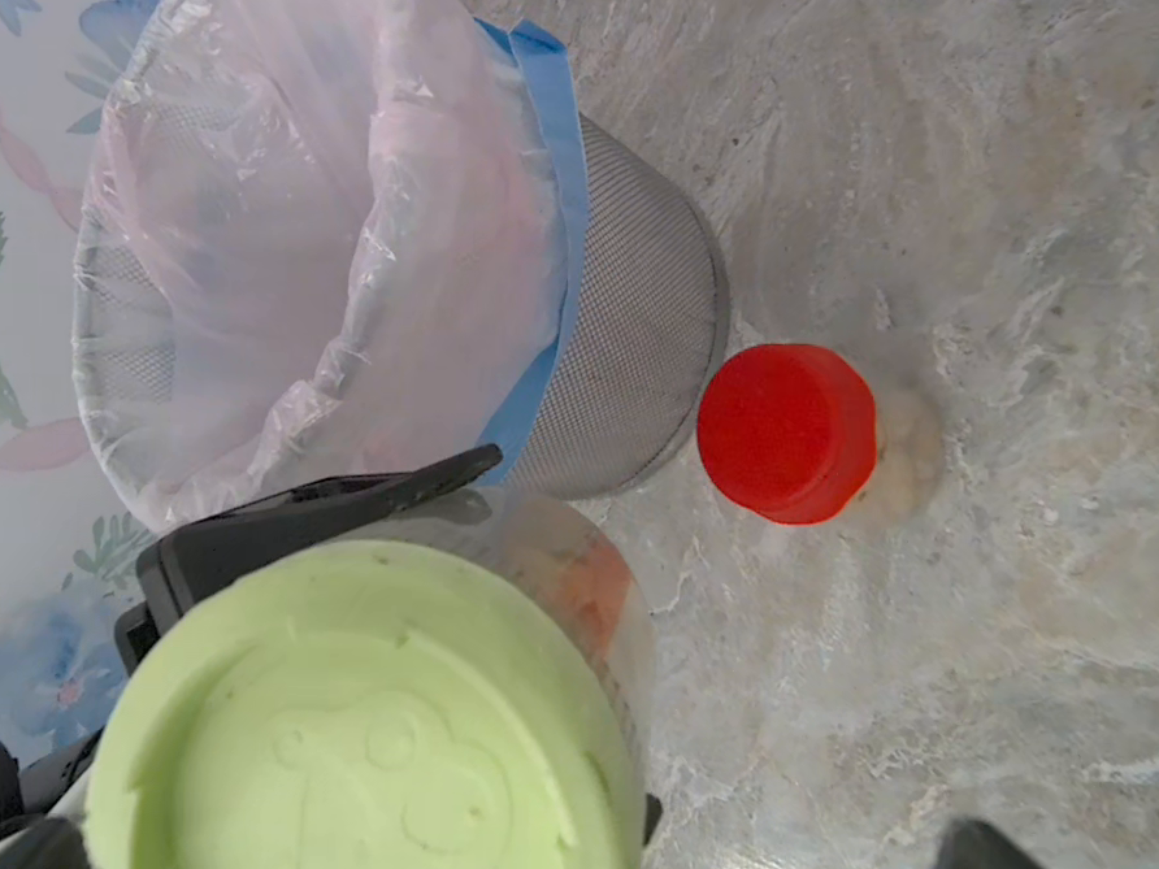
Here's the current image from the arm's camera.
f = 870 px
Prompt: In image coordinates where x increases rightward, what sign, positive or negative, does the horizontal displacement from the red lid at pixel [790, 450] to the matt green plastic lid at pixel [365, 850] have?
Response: Negative.

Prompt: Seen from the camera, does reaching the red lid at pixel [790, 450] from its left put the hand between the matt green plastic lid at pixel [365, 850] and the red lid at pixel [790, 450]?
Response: Yes.

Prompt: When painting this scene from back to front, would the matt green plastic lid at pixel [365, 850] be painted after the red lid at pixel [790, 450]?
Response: Yes.

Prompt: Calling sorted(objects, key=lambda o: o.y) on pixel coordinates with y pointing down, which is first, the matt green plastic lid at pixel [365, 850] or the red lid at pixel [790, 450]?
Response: The red lid.

